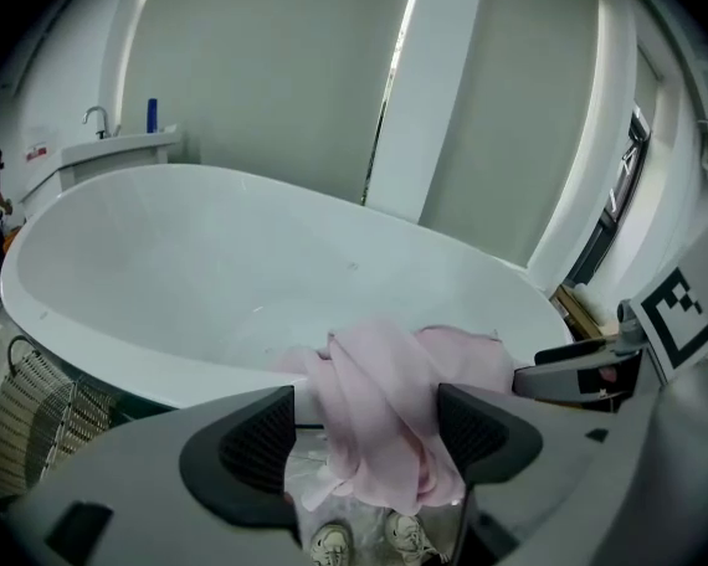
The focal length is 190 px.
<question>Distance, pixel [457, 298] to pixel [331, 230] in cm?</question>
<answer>55.8cm</answer>
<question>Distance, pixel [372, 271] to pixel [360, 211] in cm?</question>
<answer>21.6cm</answer>
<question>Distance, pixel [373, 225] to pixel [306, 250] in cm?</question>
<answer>24.7cm</answer>
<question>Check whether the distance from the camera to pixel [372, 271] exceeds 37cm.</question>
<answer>Yes</answer>
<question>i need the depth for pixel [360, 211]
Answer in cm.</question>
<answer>62.2cm</answer>
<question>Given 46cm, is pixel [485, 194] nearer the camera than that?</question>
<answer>No</answer>
